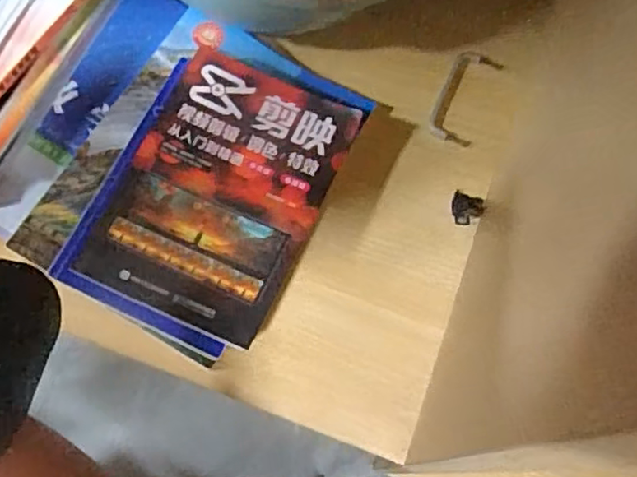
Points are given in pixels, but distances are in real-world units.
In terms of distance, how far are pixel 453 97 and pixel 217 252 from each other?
0.282 meters

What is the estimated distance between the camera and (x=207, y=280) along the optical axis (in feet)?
1.740

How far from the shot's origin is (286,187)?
55.9 cm

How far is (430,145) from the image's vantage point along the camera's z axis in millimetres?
621

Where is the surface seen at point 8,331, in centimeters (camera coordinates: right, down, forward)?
(-15.4, 4.6, 31.4)

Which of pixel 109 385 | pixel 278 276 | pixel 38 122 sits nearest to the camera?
pixel 278 276

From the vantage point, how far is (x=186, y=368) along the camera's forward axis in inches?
21.86

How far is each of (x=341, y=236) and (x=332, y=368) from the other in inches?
4.83

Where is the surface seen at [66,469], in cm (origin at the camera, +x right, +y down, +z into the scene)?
(-14.2, 13.0, 35.5)

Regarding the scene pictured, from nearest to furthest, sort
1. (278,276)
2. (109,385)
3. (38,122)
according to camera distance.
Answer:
(278,276), (38,122), (109,385)

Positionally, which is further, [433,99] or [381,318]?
[433,99]

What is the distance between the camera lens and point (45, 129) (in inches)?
23.59

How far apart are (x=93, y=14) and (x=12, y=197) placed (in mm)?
188

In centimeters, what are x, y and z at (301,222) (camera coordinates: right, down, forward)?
(-1.5, -1.4, 54.8)

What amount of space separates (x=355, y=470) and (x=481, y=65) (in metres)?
0.850

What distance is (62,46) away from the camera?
0.592 metres

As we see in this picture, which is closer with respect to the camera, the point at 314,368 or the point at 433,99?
the point at 314,368

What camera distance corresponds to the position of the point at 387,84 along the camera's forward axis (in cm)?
64.2

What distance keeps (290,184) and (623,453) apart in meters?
0.950

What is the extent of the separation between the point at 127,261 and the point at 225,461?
2.699 ft

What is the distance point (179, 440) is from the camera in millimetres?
1253

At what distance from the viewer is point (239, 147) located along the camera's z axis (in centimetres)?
57.2
